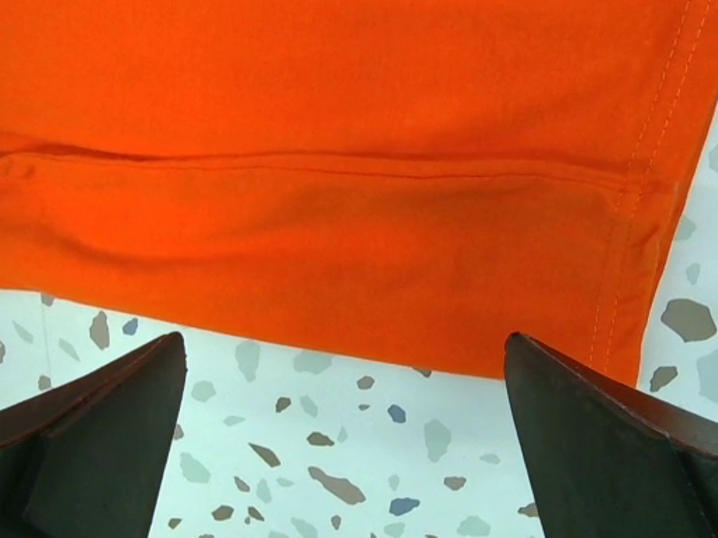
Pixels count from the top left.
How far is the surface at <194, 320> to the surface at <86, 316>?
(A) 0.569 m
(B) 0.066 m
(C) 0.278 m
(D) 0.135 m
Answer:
(B)
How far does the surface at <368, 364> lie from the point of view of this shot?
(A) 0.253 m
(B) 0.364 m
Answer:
(A)
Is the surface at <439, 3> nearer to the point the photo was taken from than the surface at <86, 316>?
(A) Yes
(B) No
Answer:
(A)
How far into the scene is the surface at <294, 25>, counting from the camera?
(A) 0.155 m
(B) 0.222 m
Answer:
(B)
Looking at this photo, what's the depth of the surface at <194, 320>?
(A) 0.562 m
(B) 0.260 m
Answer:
(B)
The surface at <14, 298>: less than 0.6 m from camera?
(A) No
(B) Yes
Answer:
(B)
